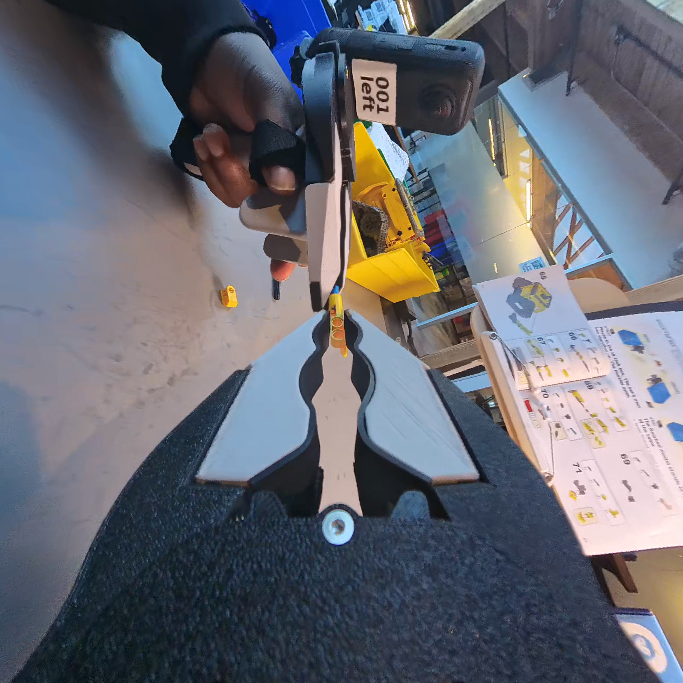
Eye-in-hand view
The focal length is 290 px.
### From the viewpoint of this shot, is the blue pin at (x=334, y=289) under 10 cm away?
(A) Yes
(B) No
B

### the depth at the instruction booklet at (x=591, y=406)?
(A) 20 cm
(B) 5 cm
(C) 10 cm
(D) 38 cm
D

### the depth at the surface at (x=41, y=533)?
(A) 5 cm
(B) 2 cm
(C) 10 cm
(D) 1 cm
C

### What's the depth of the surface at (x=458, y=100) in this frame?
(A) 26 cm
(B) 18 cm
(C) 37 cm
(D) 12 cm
B

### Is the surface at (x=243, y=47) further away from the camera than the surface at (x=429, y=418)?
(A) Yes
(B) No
A

